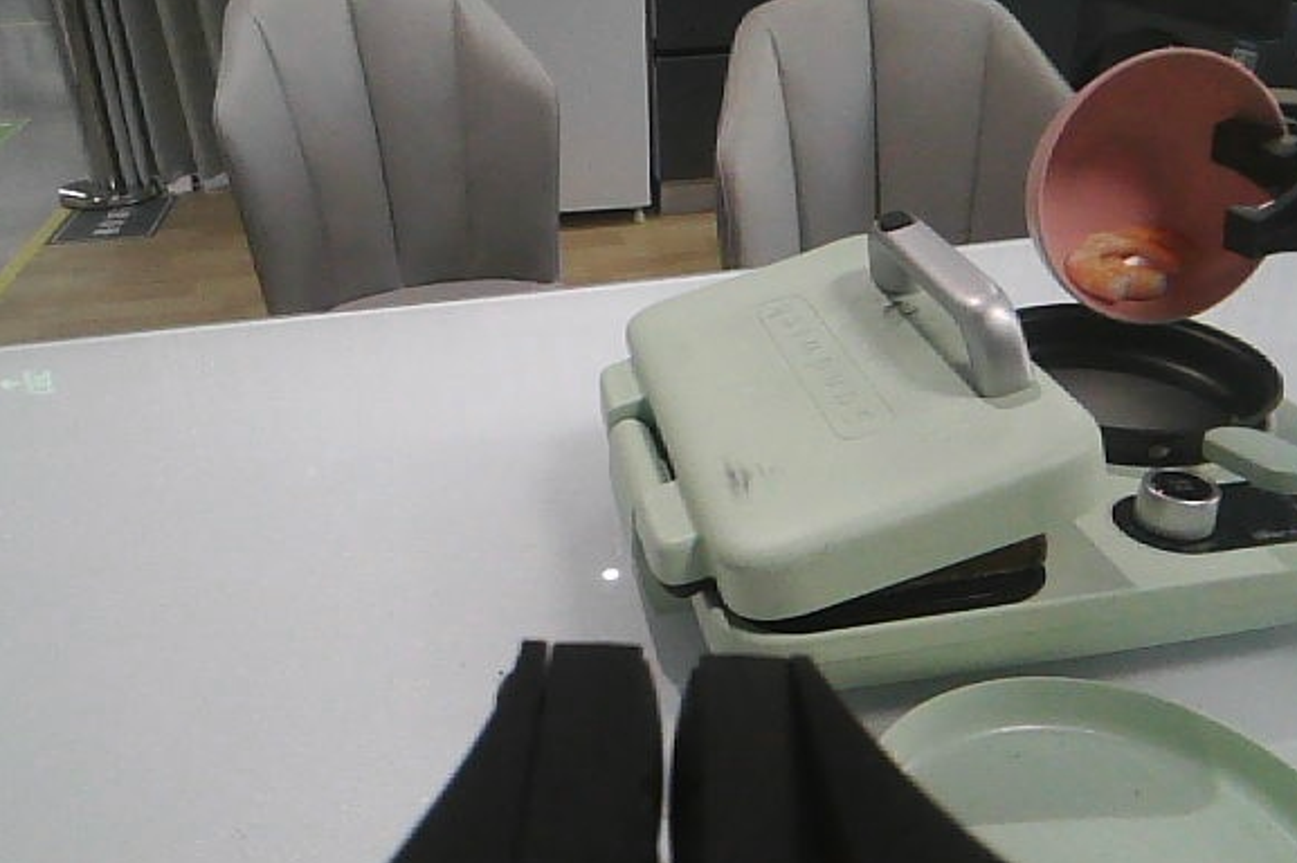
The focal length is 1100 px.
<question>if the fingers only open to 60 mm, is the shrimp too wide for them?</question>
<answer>No</answer>
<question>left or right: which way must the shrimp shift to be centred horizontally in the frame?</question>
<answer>left</answer>
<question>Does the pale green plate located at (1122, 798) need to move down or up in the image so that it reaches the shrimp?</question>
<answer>up</answer>
